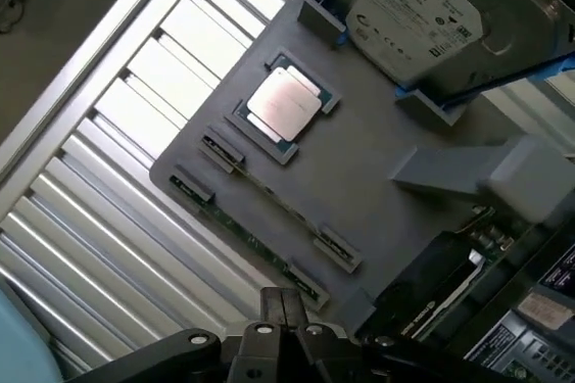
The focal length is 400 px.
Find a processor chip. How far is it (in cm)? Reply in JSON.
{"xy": [285, 104], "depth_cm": 28.4}
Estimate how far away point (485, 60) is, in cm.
19.9
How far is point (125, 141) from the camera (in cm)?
31.1
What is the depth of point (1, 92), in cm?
116.3
